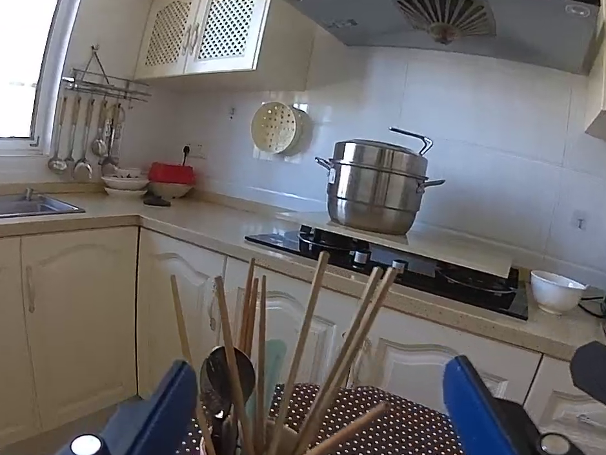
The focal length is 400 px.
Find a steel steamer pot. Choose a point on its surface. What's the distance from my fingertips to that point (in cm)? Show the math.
Where the fingertips would meet: at (316, 364), depth ≈ 13.1 cm
Steel steamer pot: at (377, 179), depth ≈ 106.2 cm
Ahead = object depth - fingertip depth = 106.2 - 13.1 = 93.1 cm
Right of the fingertips ≈ 16.4 cm
Down from the fingertips ≈ -25.5 cm
Straight-line distance = √(ahead² + right² + down²) = √(93.1² + 16.4² + (-25.5)²) = 97.9 cm
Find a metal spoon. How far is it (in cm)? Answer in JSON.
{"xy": [83, 171], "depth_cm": 149.7}
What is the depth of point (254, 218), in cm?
153.2
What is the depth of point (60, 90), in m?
1.300
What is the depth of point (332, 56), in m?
1.459
